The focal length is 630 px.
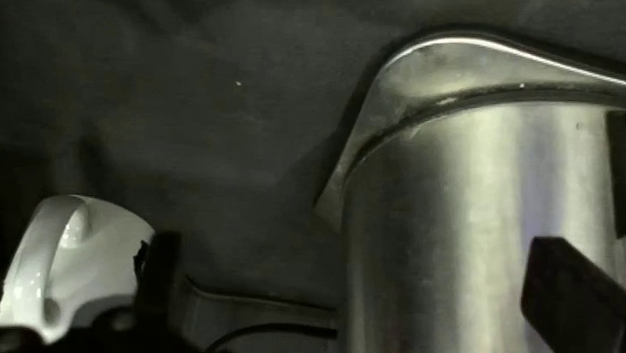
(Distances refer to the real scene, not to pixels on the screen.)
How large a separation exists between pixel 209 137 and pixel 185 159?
2.4cm

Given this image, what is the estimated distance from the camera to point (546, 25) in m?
0.240

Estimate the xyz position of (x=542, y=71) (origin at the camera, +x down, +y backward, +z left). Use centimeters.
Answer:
(-4.0, -25.0, -8.6)

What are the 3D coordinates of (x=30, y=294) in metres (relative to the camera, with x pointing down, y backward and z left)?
(0.062, -0.316, 0.149)

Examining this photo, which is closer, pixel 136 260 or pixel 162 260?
pixel 162 260

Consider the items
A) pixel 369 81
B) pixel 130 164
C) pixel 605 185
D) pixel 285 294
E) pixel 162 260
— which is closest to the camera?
pixel 162 260

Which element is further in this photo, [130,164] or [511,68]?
[130,164]

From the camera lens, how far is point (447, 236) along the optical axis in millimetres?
251

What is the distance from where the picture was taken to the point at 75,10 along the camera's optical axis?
256 millimetres

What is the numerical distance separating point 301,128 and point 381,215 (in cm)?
5.8

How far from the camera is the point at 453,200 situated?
0.840 ft

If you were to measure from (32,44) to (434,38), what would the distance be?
0.176 metres

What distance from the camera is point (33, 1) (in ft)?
0.834

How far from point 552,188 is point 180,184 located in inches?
7.56

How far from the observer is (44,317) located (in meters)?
0.314

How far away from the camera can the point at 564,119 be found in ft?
0.834

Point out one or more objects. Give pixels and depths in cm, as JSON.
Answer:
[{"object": "white mug", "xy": [79, 247], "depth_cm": 34.2}, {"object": "shiny steel kettle", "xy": [463, 222], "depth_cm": 25.0}]

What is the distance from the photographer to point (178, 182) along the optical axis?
0.345 m
